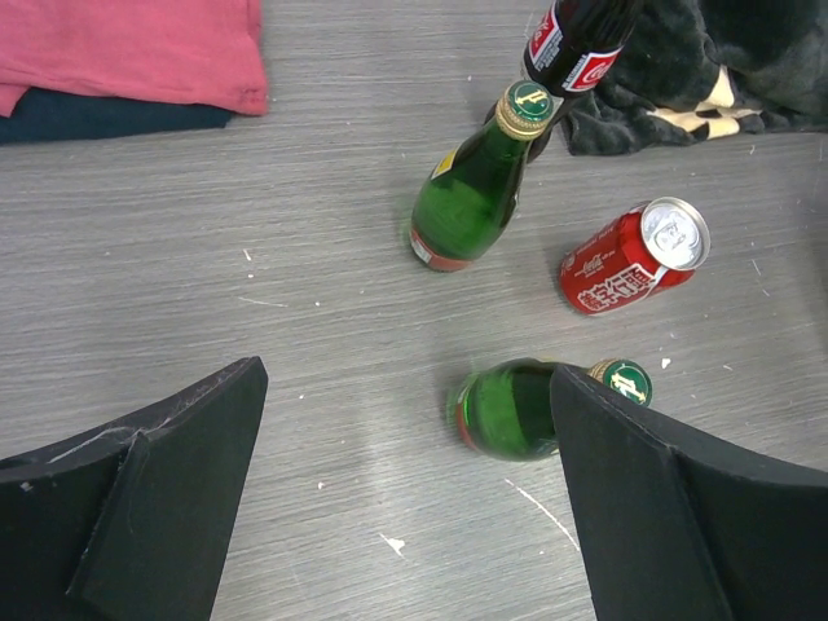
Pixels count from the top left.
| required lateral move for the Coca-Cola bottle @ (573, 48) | right |
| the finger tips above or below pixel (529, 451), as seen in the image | above |
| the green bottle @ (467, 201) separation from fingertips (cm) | 20.2 |
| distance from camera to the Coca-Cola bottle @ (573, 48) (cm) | 33.4 |
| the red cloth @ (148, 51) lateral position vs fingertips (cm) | 20.1 to the left |
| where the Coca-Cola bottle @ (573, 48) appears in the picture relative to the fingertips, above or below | above |
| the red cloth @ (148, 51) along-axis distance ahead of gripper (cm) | 31.3 |
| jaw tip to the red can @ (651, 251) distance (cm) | 25.6 |
